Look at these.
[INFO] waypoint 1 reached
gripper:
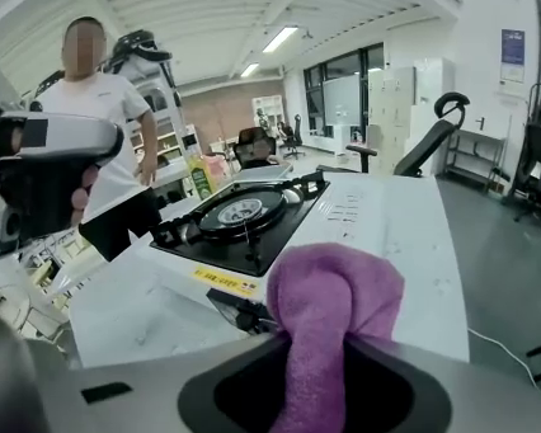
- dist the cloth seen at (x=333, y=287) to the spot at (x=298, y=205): 7.2 inches
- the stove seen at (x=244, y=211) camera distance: 12.1 inches
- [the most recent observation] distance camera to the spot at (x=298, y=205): 10.3 inches
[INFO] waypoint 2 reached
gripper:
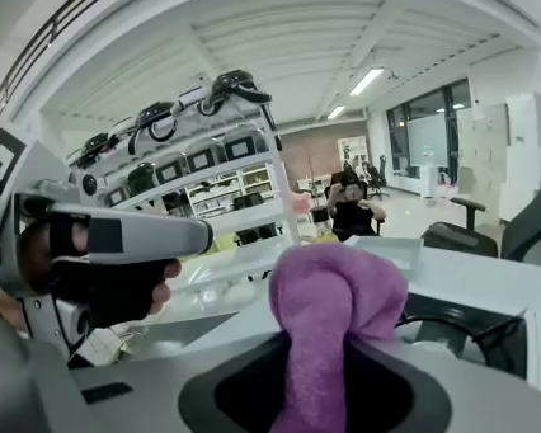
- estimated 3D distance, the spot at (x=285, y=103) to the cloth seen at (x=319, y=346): 199.7 inches
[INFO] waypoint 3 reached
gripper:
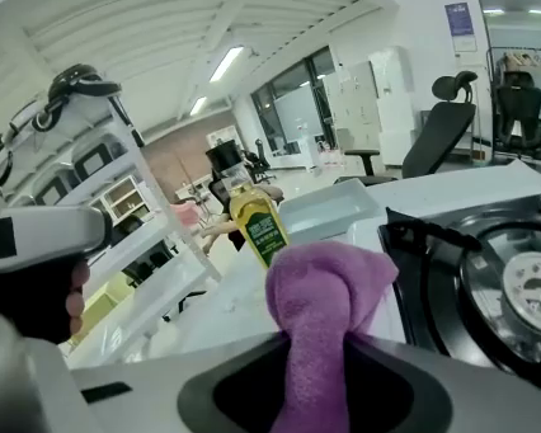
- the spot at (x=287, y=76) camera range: 169.2 inches
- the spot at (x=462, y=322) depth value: 2.5 inches
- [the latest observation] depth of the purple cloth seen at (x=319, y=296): 3.5 inches
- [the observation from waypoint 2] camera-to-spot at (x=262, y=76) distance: 114.2 inches
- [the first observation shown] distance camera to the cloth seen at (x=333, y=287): 3.5 inches
